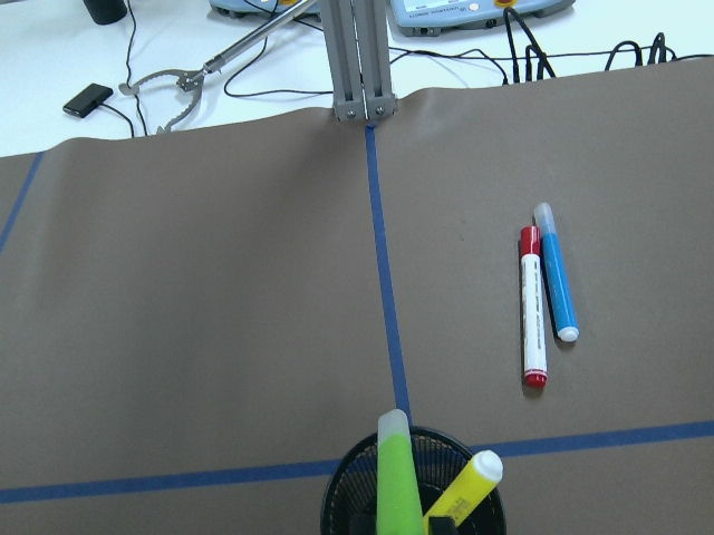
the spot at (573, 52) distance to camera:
78.5 cm
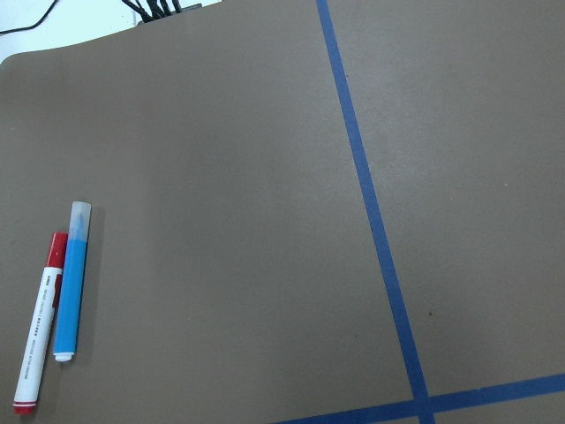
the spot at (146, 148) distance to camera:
38.4 cm
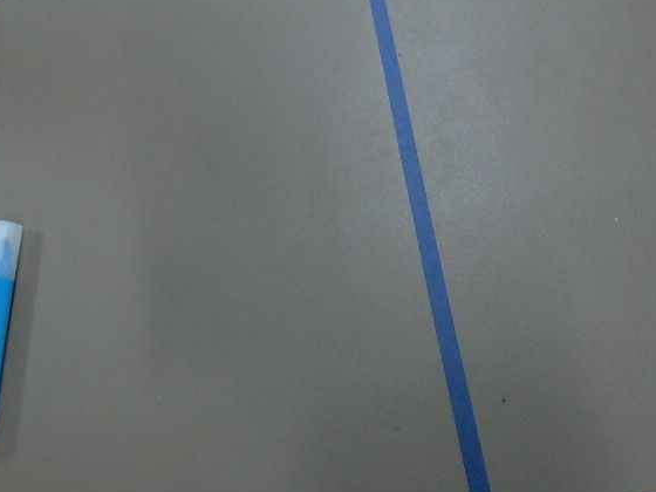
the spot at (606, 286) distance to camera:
27.8 cm
